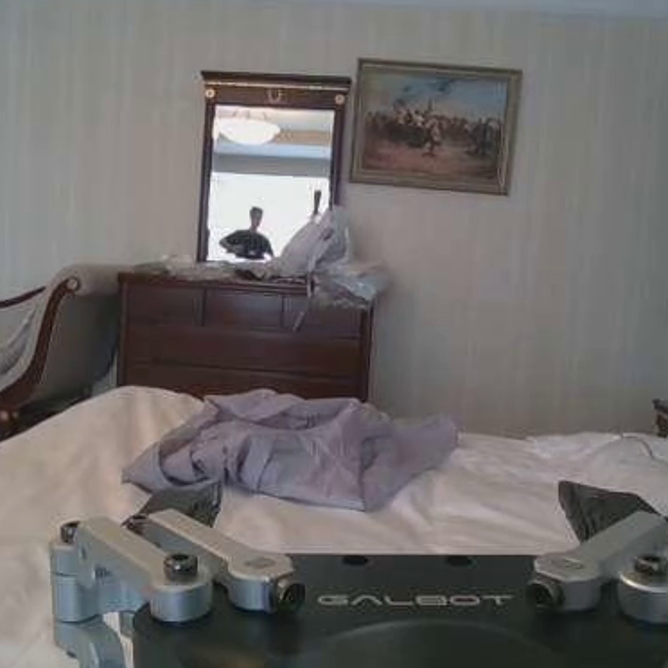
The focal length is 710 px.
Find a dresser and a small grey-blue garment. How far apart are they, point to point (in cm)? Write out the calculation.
Dresser: pixel (234, 334), depth ≈ 316.3 cm
Small grey-blue garment: pixel (315, 451), depth ≈ 114.7 cm
Gap across the image ≈ 51.3 cm
Depth gap = 316.3 − 114.7 = 201.6 cm
Distance = √(gap across the image² + depth gap²) = √(51.3² + 201.6²) = 208.0 cm
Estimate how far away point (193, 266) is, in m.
3.299
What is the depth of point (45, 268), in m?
3.706
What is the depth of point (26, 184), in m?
3.675
